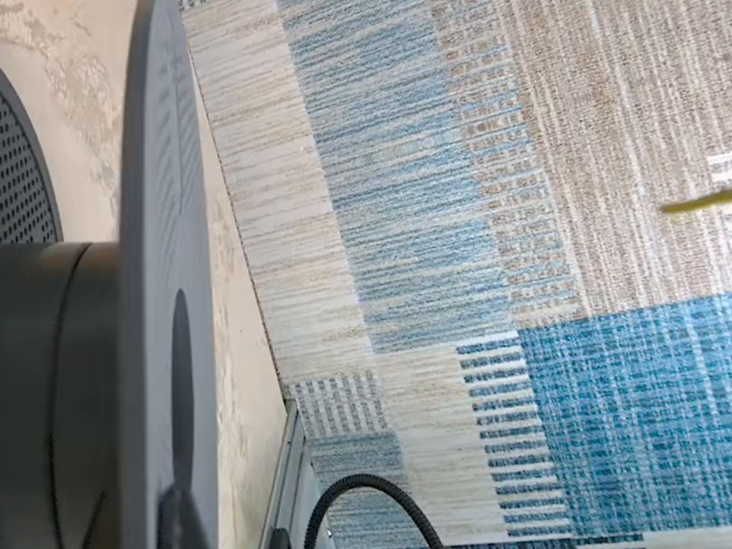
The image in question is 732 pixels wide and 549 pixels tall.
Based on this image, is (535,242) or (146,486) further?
(535,242)

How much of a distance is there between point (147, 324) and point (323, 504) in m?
0.56

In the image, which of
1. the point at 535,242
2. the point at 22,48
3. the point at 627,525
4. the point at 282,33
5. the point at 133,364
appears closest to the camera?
the point at 133,364

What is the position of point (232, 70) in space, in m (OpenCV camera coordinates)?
(-0.150, -0.219, 0.680)

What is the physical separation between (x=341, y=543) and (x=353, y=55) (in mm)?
534

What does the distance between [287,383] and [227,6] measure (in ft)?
1.39

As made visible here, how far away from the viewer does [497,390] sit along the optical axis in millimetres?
756

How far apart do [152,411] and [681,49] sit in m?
0.71

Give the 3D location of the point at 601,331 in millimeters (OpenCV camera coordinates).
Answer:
(215, 45, 740)

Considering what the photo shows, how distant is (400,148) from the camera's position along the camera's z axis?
70.0 centimetres

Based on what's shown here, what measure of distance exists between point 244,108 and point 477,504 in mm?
482

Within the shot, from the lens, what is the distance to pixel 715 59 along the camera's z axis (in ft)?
2.23

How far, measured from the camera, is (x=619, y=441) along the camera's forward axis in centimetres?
76.6

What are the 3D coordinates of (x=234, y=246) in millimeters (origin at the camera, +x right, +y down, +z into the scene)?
(-136, -26, 631)

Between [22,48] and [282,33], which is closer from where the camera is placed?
[22,48]

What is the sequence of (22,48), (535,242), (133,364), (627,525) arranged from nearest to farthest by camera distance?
(133,364) < (22,48) < (535,242) < (627,525)

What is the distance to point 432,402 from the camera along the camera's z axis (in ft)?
2.50

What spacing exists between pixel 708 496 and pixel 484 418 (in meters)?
0.20

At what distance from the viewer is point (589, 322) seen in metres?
0.74

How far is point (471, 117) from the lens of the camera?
69.2 centimetres

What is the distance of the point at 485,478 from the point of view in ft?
2.56

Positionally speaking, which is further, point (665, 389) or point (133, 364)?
point (665, 389)

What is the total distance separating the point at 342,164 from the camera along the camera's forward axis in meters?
0.70
